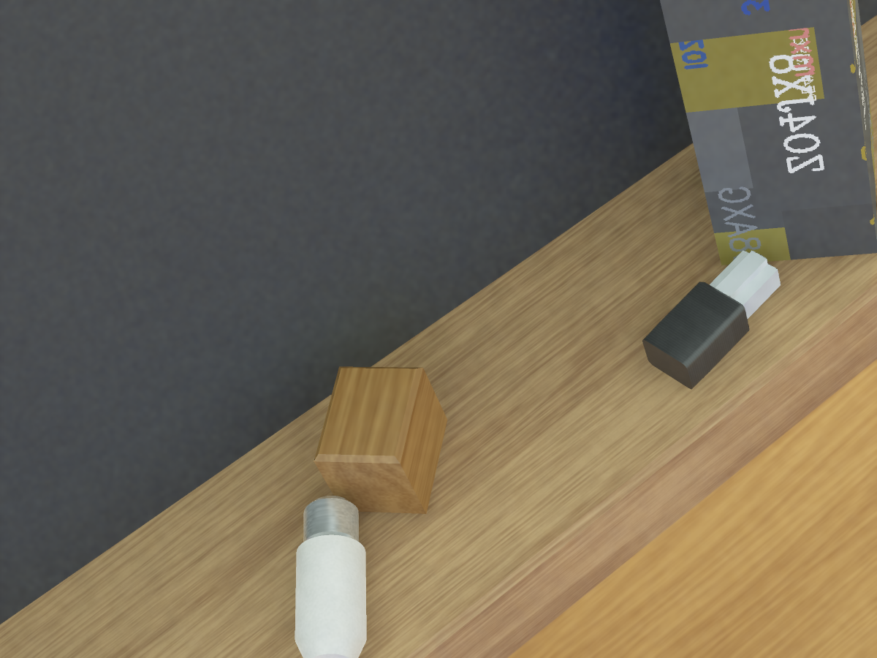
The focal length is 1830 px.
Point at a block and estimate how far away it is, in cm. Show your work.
Position in the image: (382, 439)
Edge pixels: (364, 511), (397, 367)
Size in pixels = √((397 − 364)² + (511 − 367)²) = 148 px
Actual size ≈ 3.9 cm
Depth = focal length × actual size / size in pixels = 1830 × 3.9 / 148 = 48.2 cm
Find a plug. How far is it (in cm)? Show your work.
Position in the image: (330, 582)
Edge pixels: (296, 576), (365, 576)
Size in pixels = 365 − 296 = 69 px
Actual size ≈ 1.7 cm
Depth = focal length × actual size / size in pixels = 1830 × 1.7 / 69 = 45.1 cm
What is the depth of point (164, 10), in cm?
39.6
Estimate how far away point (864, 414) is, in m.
1.253
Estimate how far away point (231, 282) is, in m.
0.456
